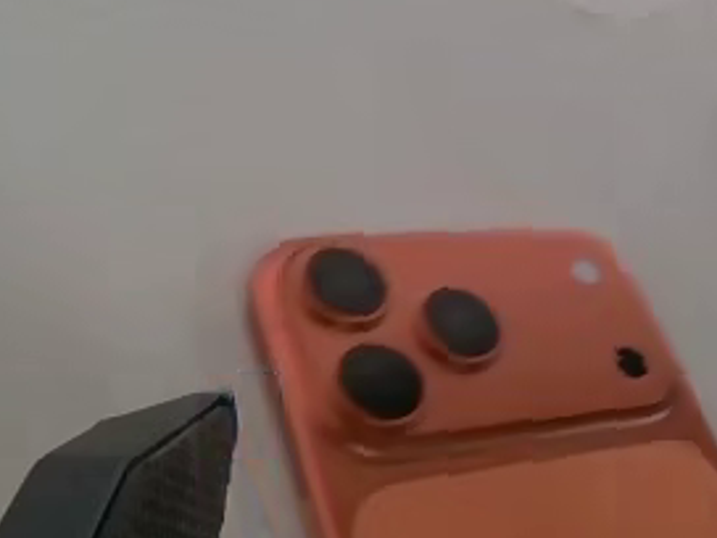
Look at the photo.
- Distance of pixel [694, 370] from the lens? (Unit: mm) Answer in JSON.
- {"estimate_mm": 204}
- Camera distance of pixel [478, 497]? (Unit: mm) Answer in JSON.
- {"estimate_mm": 159}
- How far away from the viewer does pixel [254, 228] sit? (Unit: mm) Answer in JSON.
- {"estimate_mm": 189}
- For this image, determine the depth of pixel [491, 262]. (Unit: mm) Answer in JSON.
- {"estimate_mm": 189}
